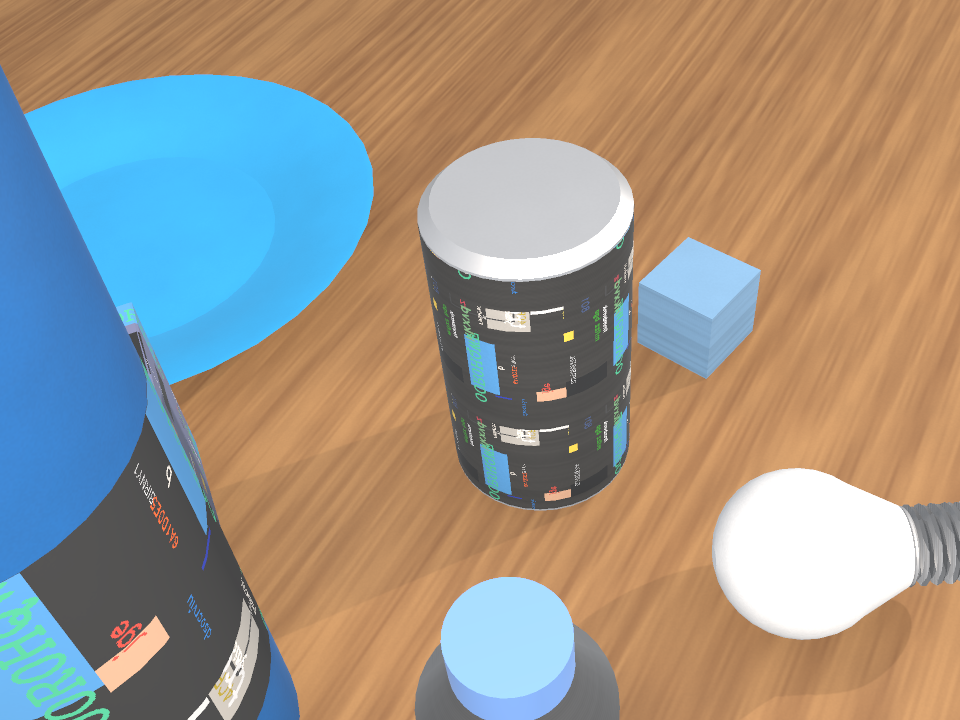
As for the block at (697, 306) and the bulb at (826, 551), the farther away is the block.
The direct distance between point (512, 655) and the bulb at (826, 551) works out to 0.121 meters.
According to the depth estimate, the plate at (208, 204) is 0.525 meters from the camera.
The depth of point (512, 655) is 0.234 meters.
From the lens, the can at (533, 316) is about 0.311 meters away.
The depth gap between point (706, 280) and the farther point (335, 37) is 0.218 meters.
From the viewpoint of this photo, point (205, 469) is 0.416 meters away.
